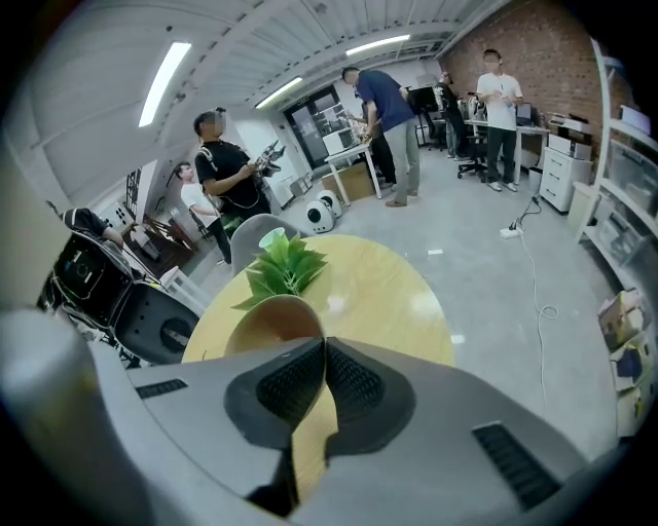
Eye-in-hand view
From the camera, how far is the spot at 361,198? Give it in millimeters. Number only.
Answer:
2311
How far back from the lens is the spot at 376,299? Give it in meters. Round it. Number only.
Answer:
0.23
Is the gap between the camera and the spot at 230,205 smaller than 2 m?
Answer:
Yep
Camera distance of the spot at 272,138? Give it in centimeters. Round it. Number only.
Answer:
354
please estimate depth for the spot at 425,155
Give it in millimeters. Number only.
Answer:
2972
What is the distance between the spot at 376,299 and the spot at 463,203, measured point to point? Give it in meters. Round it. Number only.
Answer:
1.94
